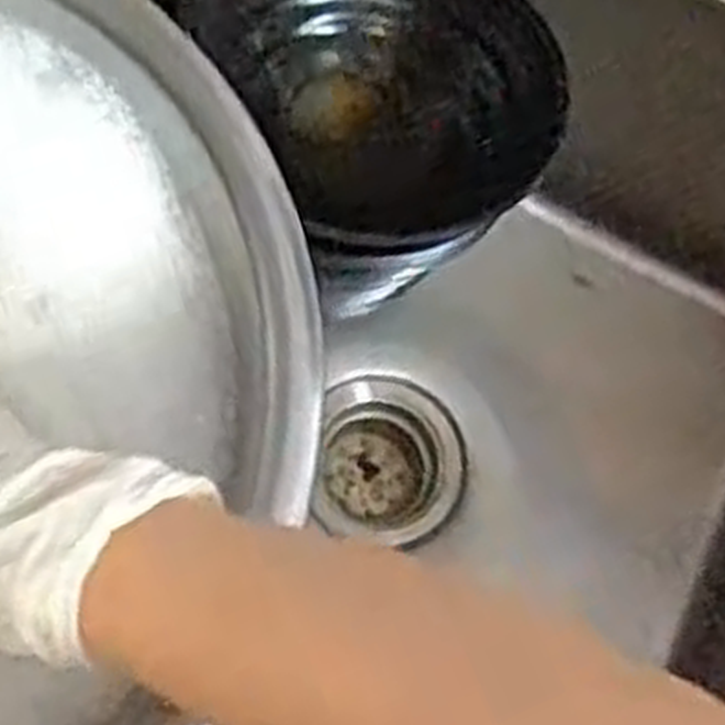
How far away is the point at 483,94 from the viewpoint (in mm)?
712

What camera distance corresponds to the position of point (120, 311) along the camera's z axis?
0.495 metres

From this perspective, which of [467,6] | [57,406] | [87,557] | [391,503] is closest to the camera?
[87,557]

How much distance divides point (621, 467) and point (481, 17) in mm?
614

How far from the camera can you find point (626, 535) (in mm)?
1238

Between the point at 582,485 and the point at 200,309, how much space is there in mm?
801

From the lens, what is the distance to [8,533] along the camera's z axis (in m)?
0.394

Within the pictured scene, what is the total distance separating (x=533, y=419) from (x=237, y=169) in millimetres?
800

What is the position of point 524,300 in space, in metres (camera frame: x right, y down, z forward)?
(0.147, -0.058, 1.223)

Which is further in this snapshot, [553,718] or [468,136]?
[468,136]

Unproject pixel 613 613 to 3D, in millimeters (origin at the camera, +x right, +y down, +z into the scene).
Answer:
(225, 224, 1242)

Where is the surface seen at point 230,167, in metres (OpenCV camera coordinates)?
(-0.049, -0.072, 0.485)

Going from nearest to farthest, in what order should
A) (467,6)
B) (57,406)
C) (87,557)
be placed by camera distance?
1. (87,557)
2. (57,406)
3. (467,6)

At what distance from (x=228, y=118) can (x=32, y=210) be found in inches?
3.38

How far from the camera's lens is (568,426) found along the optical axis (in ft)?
4.078

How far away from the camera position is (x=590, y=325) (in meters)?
1.200

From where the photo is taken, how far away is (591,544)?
49.16 inches

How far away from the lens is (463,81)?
710 millimetres

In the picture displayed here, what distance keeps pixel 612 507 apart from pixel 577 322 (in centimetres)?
17.4

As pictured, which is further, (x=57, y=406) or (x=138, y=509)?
(x=57, y=406)

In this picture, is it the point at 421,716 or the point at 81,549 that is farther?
the point at 81,549

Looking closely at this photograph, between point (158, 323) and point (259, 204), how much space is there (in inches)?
2.33

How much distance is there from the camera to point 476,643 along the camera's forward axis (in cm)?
33.0
